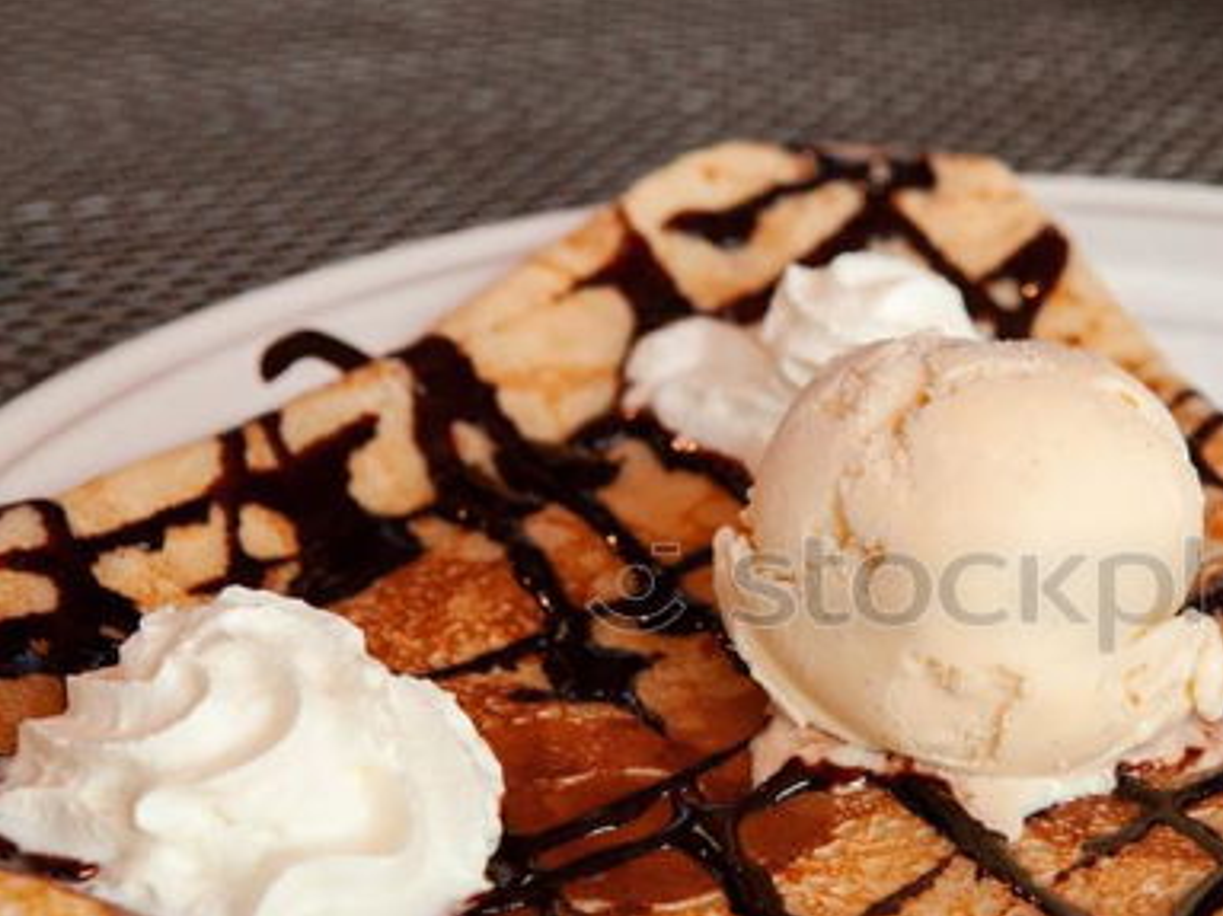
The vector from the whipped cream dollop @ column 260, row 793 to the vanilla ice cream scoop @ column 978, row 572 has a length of 0.078m.
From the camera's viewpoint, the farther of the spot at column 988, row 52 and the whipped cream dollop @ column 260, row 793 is the spot at column 988, row 52.
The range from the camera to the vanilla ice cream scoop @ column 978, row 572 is 0.389m.
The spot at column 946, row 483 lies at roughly 0.390m from the camera.
